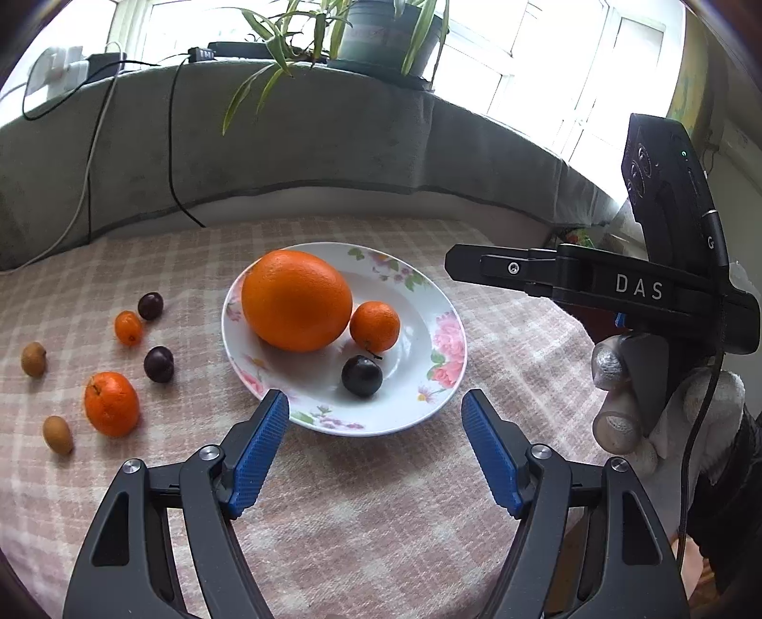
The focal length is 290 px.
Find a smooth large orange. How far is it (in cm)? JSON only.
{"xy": [295, 297], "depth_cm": 16.4}
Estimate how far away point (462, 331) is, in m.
0.223
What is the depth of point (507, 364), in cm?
25.0
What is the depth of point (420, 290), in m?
0.257
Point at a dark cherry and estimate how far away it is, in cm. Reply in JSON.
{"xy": [160, 360], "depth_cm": 15.3}
